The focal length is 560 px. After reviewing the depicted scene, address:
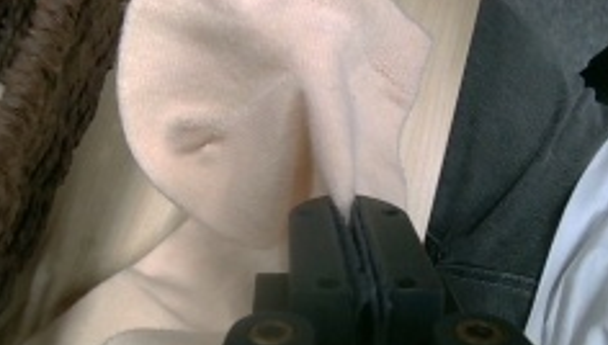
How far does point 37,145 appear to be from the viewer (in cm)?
15.1

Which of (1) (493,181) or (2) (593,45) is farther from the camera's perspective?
(2) (593,45)

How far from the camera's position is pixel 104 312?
22.1 centimetres

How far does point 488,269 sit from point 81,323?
10.64 inches

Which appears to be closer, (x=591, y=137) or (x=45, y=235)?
(x=45, y=235)

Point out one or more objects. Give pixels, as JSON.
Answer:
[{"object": "peach cloth", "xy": [246, 119]}]

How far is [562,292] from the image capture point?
1.155 feet

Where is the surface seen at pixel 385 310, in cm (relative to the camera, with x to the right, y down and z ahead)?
(1.1, 2.0, 7.9)

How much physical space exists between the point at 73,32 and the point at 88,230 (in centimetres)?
11.8

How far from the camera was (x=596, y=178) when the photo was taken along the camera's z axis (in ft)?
1.28

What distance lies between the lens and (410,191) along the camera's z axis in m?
0.28

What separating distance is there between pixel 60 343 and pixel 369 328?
173 mm

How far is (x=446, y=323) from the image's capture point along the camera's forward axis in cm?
7.3

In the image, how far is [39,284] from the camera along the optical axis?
0.709 feet

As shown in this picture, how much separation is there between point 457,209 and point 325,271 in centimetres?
32.9

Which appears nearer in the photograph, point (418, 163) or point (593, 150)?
point (418, 163)

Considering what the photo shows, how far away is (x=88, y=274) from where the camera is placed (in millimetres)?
224

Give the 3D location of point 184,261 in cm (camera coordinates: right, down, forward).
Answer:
(-5.0, 3.7, 23.2)
